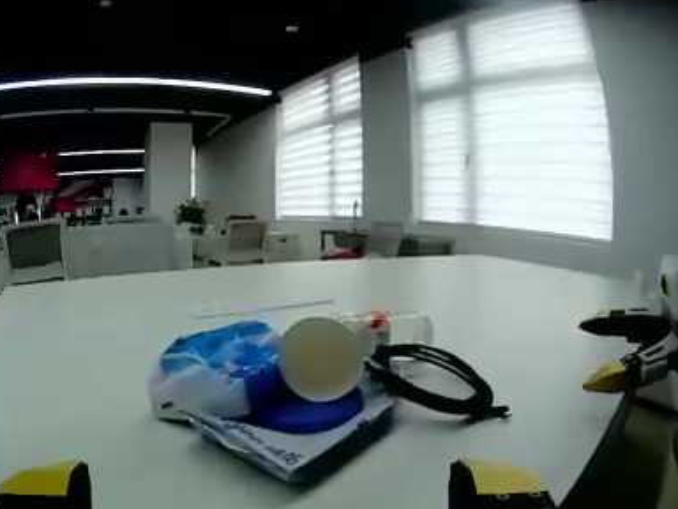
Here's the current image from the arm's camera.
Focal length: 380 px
### please estimate depth for the blue-and-white packet at (233, 382)
Measure in metres.
Around 0.25 m.

### Range to the pale roll at (322, 356)? Measure in metres.
It's 0.30 m away.

### Is it the spot at pixel (578, 444) or the spot at pixel (574, 195) that's closer to the camera?
The spot at pixel (578, 444) is closer to the camera.

### Is the spot at pixel (274, 274) set back farther from the camera than the spot at pixel (323, 73)? Answer yes or no.
no

### From this vantage point, how far off is the spot at pixel (57, 223)? Measure in metres.
Looks like 1.82 m.

